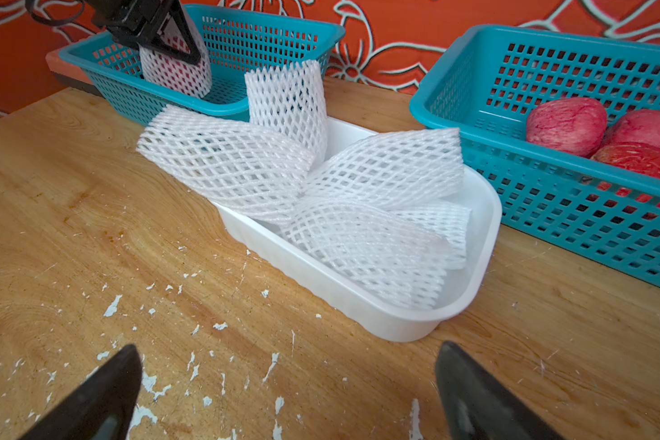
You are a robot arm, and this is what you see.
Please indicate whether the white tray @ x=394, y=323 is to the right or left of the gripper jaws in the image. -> right
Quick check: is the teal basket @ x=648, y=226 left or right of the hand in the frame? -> right
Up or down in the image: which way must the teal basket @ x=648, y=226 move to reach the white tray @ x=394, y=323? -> down
